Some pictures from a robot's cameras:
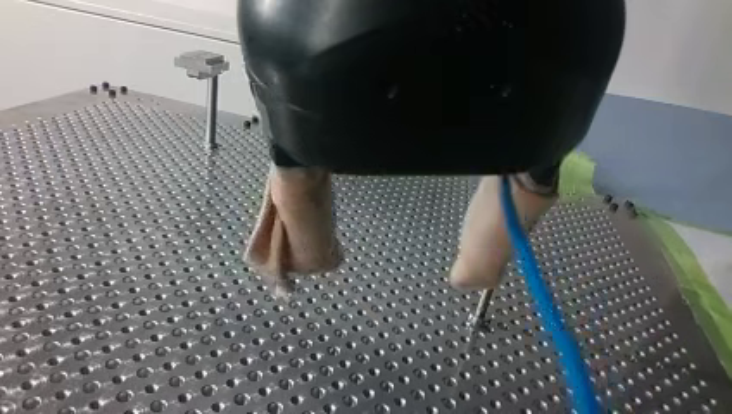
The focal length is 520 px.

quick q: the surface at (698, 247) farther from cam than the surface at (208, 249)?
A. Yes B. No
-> A. Yes
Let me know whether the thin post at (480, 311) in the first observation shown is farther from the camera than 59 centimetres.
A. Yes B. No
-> B. No
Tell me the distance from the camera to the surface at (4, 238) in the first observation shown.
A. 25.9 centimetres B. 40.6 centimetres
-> B. 40.6 centimetres
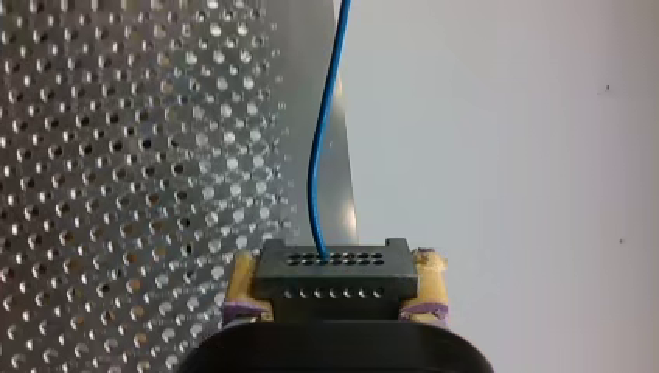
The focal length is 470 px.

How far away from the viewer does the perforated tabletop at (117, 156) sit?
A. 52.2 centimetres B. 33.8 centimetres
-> B. 33.8 centimetres
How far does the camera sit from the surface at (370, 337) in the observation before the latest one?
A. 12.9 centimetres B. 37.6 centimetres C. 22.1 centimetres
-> B. 37.6 centimetres
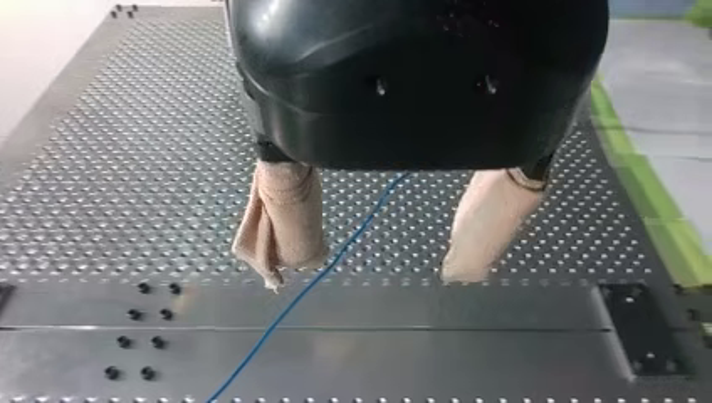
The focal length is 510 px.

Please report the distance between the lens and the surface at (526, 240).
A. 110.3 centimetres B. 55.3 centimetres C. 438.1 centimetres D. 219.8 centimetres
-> B. 55.3 centimetres
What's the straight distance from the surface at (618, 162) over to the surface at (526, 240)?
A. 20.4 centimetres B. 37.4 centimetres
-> A. 20.4 centimetres
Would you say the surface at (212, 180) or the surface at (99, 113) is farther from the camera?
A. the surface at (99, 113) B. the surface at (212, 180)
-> A. the surface at (99, 113)
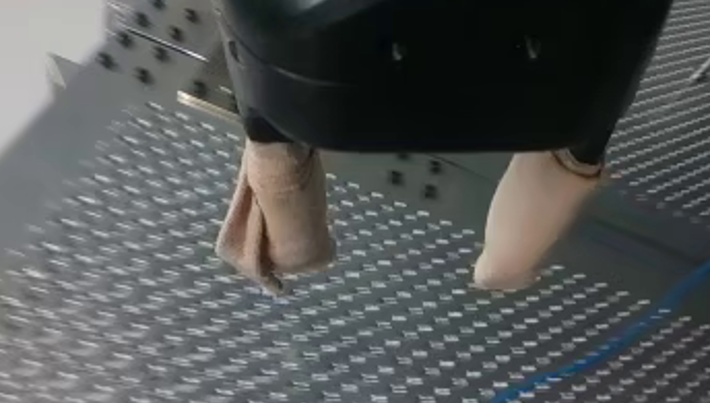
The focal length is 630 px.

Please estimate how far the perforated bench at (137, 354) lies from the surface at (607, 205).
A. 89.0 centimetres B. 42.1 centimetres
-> B. 42.1 centimetres
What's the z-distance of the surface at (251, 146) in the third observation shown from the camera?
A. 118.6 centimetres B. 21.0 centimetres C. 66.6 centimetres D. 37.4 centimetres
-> C. 66.6 centimetres
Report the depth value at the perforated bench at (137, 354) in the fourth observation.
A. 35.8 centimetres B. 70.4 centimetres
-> A. 35.8 centimetres
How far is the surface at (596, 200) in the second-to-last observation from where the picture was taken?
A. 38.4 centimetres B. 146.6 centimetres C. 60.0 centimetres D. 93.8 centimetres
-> C. 60.0 centimetres
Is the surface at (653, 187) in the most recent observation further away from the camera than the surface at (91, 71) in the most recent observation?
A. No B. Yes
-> B. Yes
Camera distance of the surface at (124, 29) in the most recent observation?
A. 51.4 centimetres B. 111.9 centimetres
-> A. 51.4 centimetres
